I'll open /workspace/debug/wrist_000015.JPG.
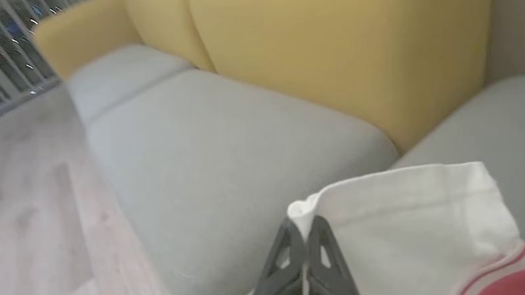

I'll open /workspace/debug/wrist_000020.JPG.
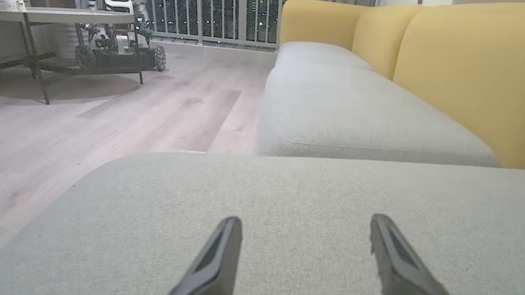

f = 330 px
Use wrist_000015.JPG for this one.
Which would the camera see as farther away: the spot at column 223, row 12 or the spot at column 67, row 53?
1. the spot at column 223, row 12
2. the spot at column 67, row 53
2.

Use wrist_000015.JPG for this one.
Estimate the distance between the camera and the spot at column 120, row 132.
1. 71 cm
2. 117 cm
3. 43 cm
2.

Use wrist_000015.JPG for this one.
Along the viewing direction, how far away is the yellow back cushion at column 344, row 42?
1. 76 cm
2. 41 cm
1.

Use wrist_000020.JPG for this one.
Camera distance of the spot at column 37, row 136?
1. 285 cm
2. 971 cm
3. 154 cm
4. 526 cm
3.

